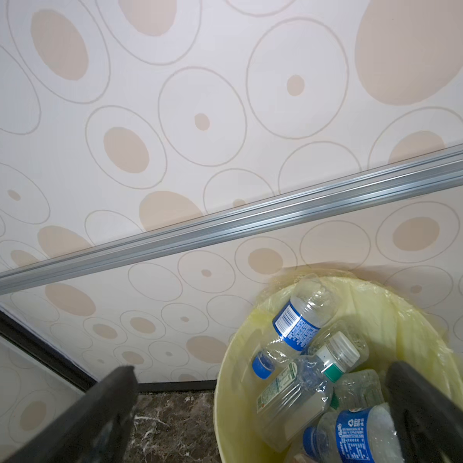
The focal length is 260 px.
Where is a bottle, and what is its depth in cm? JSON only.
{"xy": [310, 309], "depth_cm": 35.9}
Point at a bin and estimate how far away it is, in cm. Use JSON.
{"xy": [399, 333], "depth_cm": 34.7}
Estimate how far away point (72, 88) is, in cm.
29.7
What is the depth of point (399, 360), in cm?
38.2
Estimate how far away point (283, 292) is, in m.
0.40
